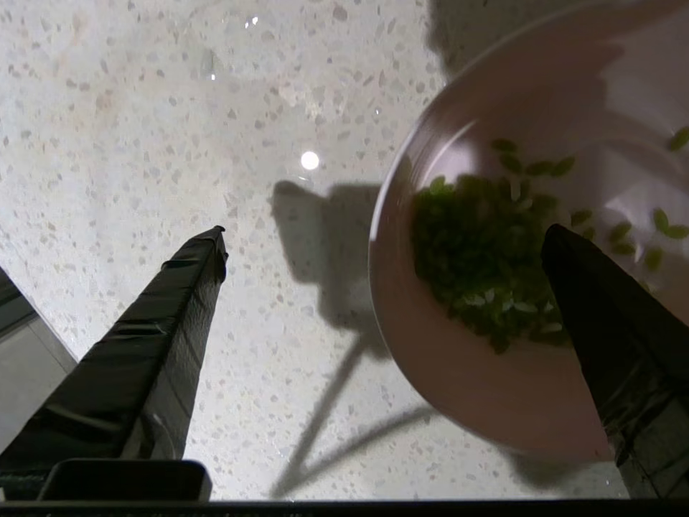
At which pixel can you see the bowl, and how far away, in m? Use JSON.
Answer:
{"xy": [464, 380], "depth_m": 0.146}

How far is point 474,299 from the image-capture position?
0.158 meters

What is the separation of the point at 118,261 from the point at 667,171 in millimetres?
186

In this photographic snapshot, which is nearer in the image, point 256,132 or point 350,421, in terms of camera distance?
point 256,132

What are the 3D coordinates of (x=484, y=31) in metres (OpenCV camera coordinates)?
(0.040, -0.065, 0.133)

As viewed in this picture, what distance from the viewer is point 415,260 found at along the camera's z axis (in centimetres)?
15.6

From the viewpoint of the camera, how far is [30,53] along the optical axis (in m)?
0.152

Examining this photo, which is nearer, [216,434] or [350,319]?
[350,319]

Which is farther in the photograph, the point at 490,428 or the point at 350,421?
the point at 350,421

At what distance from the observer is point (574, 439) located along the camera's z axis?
136 millimetres

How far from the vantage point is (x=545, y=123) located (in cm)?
13.8

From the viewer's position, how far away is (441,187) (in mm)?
147

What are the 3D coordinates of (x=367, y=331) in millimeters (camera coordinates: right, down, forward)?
(8, 26, 166)

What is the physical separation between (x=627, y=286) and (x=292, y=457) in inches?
5.65

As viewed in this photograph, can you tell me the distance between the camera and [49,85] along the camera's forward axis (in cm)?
15.5

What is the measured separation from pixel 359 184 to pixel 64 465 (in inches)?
4.40

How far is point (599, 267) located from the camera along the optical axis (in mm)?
105

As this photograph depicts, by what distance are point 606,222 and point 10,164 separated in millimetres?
204
